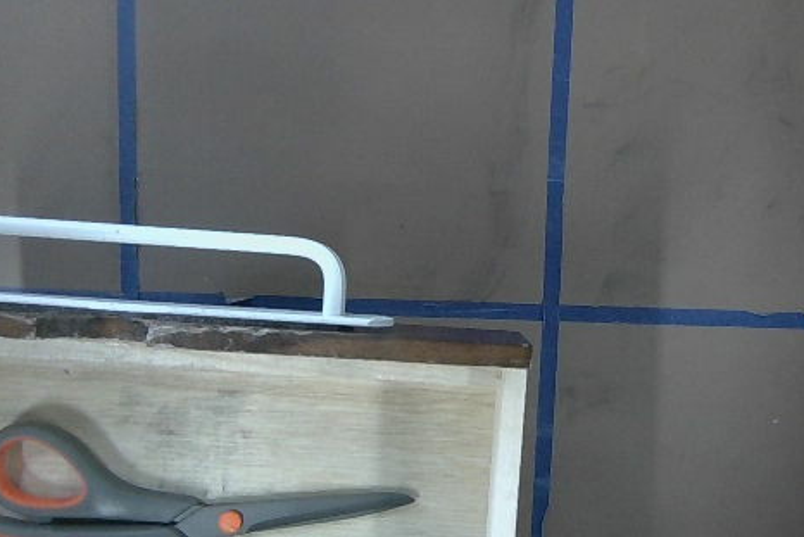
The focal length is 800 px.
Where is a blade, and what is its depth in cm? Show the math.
Location: (221, 520)
Edges: (176, 527), (398, 491)
Size in the image = sqrt((398 - 176)^2 + (527 - 491)^2) = 225 px
Actual size ≈ 9.8 cm
Depth = focal length * actual size / size in the image = 800 * 9.8 / 225 = 34.8 cm
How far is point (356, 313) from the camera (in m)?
0.468
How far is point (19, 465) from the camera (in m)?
0.355
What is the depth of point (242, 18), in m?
0.445
